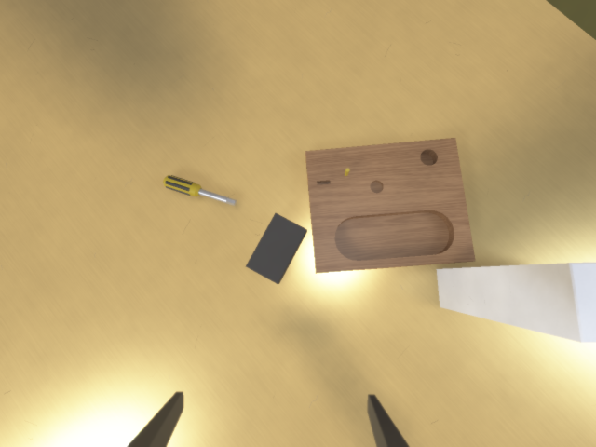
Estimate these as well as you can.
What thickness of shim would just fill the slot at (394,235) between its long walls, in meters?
0.050 m
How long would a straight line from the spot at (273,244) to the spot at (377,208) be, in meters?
0.125 m
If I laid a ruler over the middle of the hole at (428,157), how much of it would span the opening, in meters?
0.020 m
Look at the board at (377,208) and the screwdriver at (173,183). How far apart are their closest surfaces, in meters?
0.086 m
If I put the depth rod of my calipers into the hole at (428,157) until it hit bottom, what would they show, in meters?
0.014 m
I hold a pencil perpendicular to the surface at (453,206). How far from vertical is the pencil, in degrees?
0 degrees
